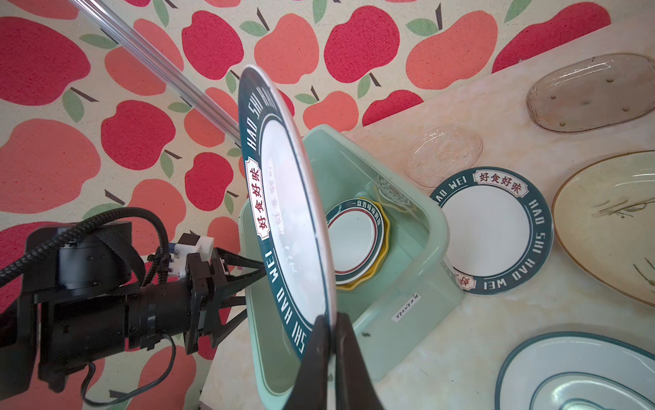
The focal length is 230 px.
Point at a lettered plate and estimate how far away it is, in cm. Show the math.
Position in the image: (494, 207)
Opposite edges: (480, 167), (513, 287)
Apparent span = √((513 - 480)² + (287 - 167)²) = 124 px
True span ≈ 19.1 cm
Distance from the camera = focal length · true span / apparent span = 230 · 19.1 / 124 = 35.4 cm
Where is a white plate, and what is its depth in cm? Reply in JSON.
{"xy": [565, 370], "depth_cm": 24.8}
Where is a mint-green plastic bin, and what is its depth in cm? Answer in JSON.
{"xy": [415, 271], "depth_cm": 21.0}
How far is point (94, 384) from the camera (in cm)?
46.0
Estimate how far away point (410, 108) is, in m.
0.642
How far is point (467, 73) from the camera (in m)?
0.546
